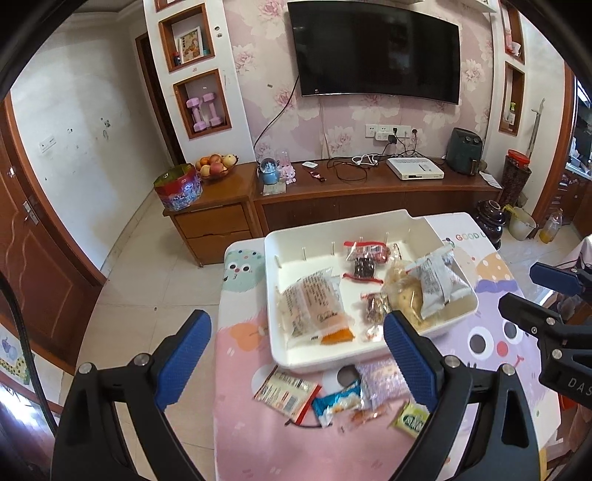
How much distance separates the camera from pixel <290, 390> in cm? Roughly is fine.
29 centimeters
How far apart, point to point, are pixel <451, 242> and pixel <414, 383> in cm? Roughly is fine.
50 centimeters
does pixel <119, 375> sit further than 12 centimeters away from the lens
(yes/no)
no
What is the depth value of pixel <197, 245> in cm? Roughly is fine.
125 centimeters
